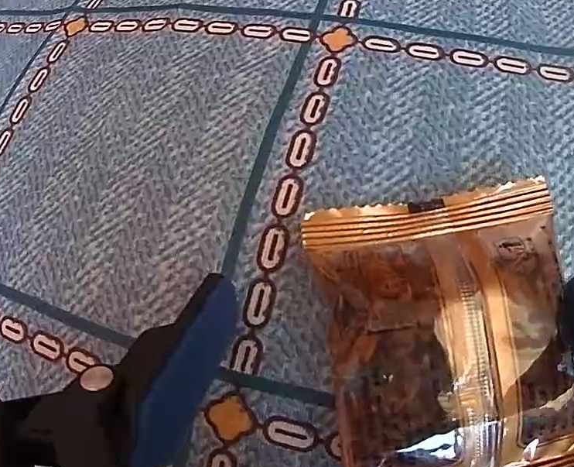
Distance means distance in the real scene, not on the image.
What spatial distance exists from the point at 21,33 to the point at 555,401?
0.263 m

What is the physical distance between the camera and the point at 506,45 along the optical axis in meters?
0.148

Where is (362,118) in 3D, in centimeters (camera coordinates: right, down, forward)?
(2.3, -3.6, 14.5)

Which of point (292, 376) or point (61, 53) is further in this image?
point (61, 53)

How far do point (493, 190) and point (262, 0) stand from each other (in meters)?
0.121

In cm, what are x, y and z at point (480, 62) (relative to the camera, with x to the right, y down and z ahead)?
(6.6, -5.9, 14.6)

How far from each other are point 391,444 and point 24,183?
0.491ft

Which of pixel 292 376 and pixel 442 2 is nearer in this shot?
pixel 292 376

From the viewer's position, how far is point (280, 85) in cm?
15.6

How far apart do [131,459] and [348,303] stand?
61 mm

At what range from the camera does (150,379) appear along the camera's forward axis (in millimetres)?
82

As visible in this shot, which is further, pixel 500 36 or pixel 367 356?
pixel 500 36

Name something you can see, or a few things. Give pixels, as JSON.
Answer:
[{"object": "gold-edged clear snack packet", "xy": [455, 360]}]

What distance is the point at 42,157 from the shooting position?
163 mm

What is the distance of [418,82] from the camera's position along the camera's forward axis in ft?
0.481

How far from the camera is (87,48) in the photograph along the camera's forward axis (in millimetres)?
184

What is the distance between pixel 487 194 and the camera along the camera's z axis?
114 mm

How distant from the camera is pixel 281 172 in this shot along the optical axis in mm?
143
